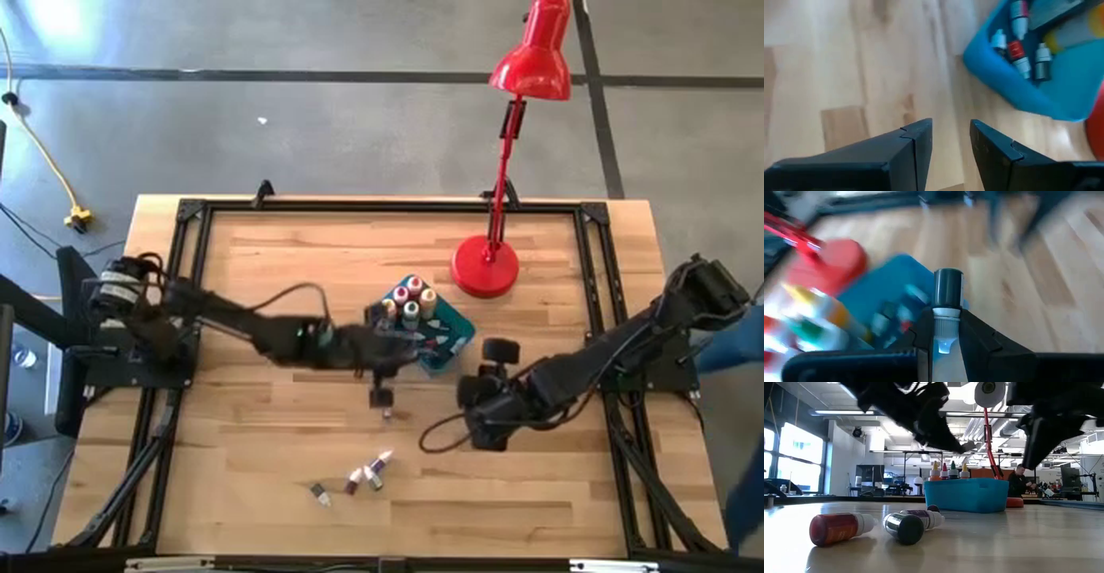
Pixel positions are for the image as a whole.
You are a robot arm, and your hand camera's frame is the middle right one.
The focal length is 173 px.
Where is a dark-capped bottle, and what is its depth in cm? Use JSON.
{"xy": [946, 299], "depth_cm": 9.8}
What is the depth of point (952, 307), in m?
0.097
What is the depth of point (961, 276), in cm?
10.6
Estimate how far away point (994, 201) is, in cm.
16.2
